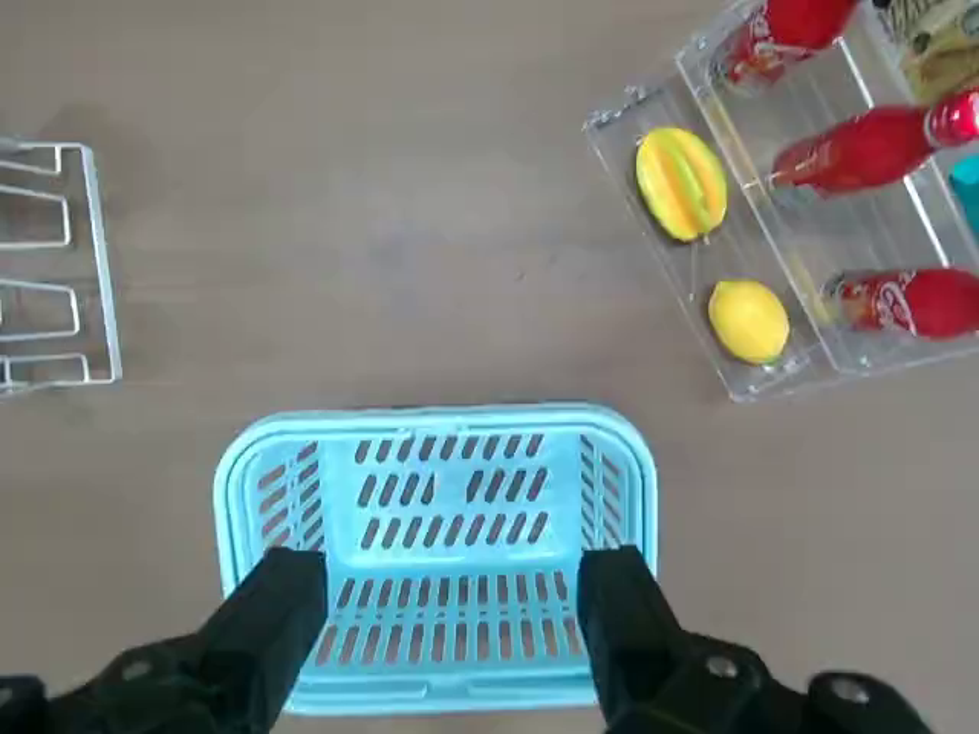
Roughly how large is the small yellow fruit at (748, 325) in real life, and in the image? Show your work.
True span ≈ 7.5 cm
Edges: (748, 280), (748, 363)
Span in the image = 363 - 280 = 83 px
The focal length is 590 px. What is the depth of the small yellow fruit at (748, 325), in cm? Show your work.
Distance from the camera = focal length * true span / span in the image = 590 * 7.5 / 83 = 53.3 cm
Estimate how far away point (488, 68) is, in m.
0.55
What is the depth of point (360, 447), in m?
0.60
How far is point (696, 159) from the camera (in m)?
0.51
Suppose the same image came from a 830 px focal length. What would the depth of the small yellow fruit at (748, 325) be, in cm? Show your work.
Distance from the camera = focal length * true span / span in the image = 830 * 7.5 / 83 = 75.0 cm
